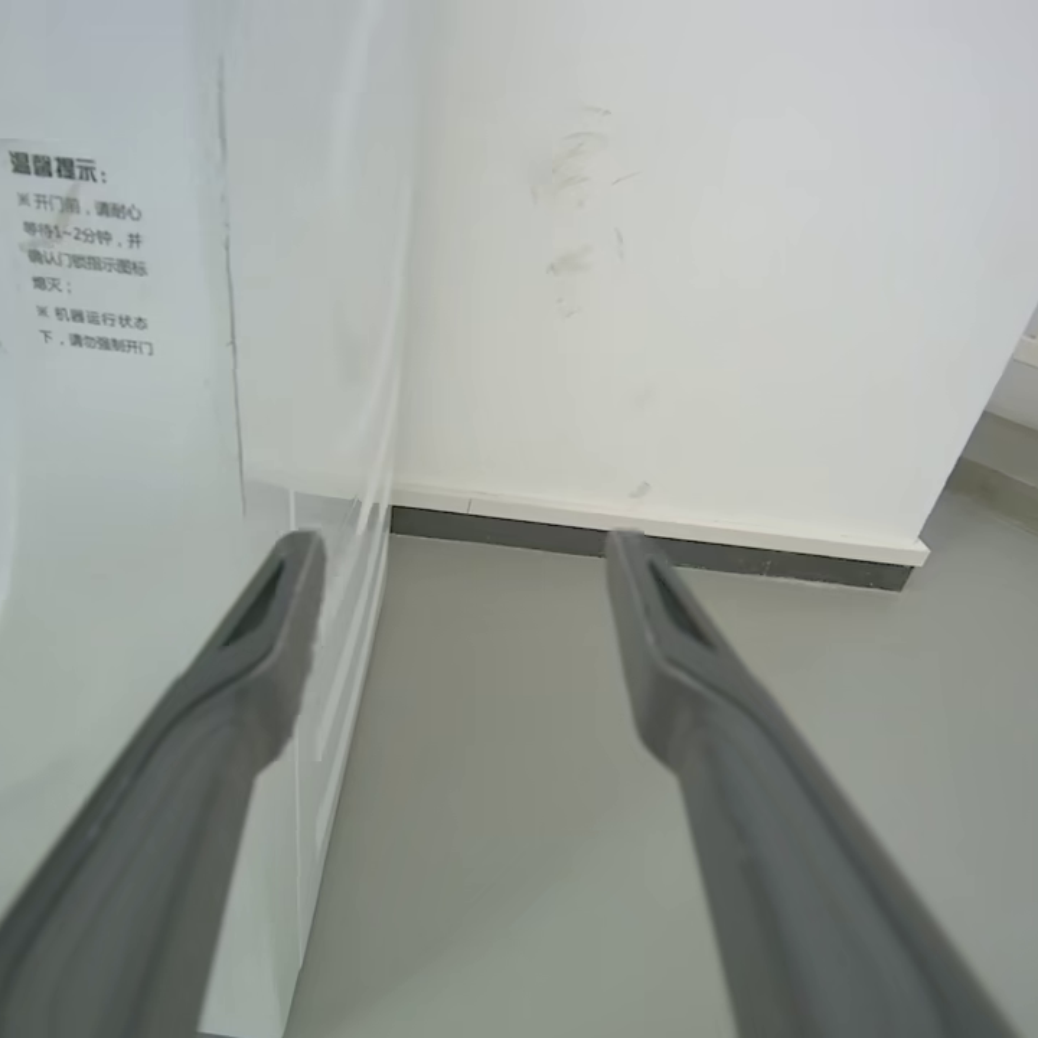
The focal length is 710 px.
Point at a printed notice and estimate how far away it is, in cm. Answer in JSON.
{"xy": [78, 221], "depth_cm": 16.5}
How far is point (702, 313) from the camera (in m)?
0.754
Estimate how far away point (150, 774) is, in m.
0.070
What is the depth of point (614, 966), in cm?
51.0
